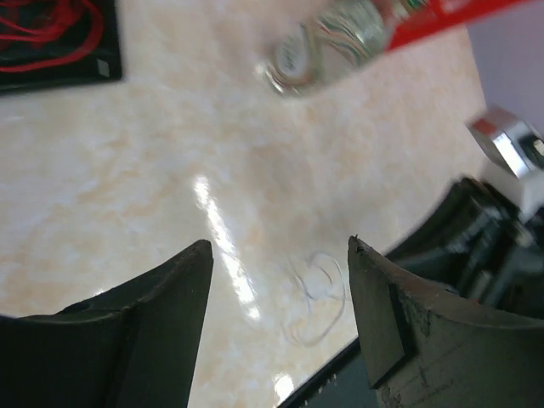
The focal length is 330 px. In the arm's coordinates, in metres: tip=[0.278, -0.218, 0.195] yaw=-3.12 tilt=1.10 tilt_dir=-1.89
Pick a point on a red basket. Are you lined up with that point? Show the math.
Red basket: at (443, 14)
Where the gripper would land if it went straight down: (173, 246)
Gap right in the image ≈ 0.235 m
Gap up in the image ≈ 0.239 m
Image right, in the arm's axes = (cos(yaw), sin(yaw)) = (cos(-3.12), sin(-3.12)) = (-1.000, -0.022)
Image up, in the arm's axes = (-sin(yaw), cos(yaw)) = (0.022, -1.000)
Move = gap right × image right + gap up × image up = 0.235 × (-1.000, -0.022) + 0.239 × (0.022, -1.000) = (-0.230, -0.244) m
Goal = tip + move = (0.278, -0.218) + (-0.230, -0.244) = (0.048, -0.462) m
Distance to move = √((-0.230)² + (-0.244)²) = 0.335 m
Lined up (within 0.02 m)? 0.335 ≥ 0.02, so no
